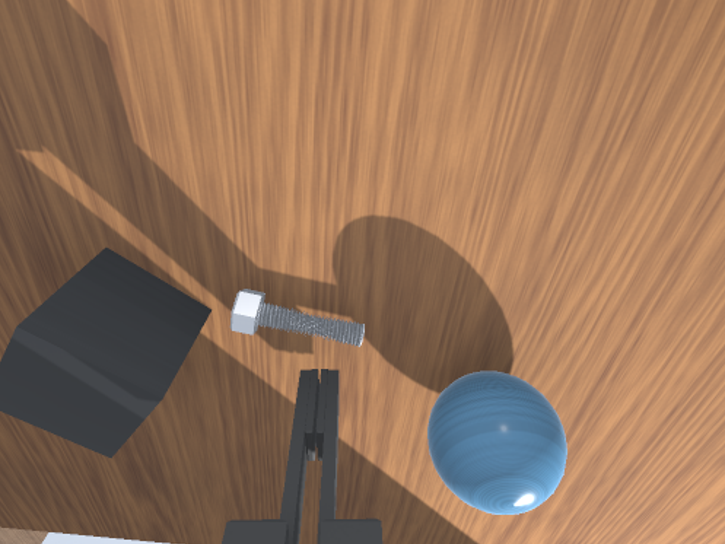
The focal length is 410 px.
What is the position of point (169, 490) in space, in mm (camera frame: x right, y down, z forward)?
(-96, 109, 204)

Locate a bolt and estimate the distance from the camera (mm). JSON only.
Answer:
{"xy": [274, 317], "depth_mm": 128}

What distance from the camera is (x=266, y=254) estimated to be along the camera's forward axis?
12.5 centimetres

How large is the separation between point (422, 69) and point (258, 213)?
0.058m

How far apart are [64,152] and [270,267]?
0.206 feet

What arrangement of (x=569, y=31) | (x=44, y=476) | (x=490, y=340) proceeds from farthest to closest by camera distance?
(x=44, y=476) → (x=490, y=340) → (x=569, y=31)

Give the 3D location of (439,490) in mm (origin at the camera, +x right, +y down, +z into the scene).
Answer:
(36, 102, 193)

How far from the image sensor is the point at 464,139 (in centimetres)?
10.4

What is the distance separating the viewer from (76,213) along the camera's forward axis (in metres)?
0.120

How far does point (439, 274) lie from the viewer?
0.127 meters

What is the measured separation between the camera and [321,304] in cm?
13.5

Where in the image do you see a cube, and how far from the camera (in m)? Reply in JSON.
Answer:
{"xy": [98, 353], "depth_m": 0.104}

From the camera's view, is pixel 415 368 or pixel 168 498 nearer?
pixel 415 368

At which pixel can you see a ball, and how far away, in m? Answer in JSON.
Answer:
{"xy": [496, 442], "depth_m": 0.116}

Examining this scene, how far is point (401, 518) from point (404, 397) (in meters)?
0.091

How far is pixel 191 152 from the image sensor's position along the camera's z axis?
0.109 m

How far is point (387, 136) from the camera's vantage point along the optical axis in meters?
0.104

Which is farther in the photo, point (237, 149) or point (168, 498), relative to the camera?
point (168, 498)

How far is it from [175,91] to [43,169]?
0.047m

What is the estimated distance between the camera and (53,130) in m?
0.107
